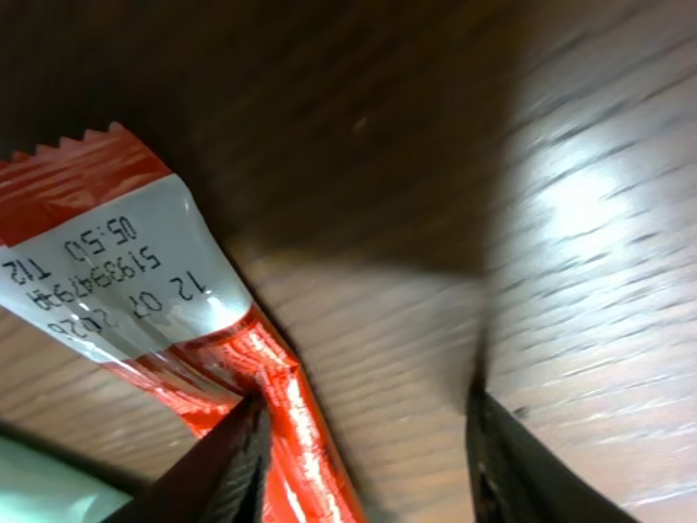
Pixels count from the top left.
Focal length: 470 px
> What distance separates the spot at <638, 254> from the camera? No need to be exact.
~3 inches
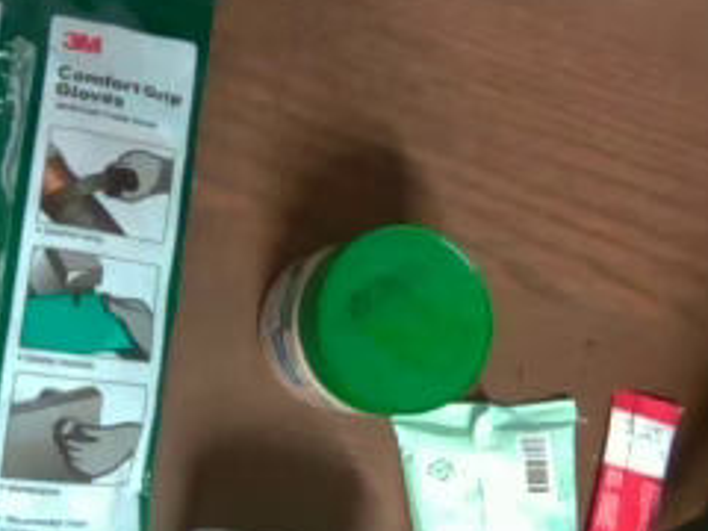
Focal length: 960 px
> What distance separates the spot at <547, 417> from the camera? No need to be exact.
~17 inches
